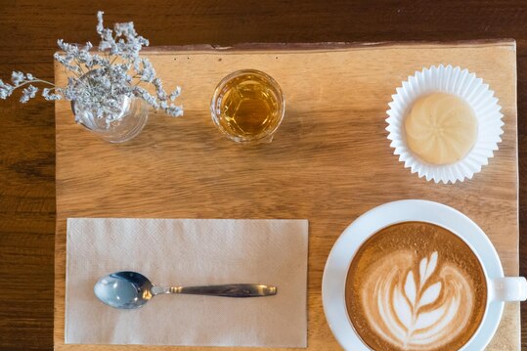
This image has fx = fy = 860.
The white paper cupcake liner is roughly 9 cm across.
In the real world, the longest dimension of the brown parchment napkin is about 18 cm.
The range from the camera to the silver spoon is 65 cm.
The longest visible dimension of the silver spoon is 14 cm.
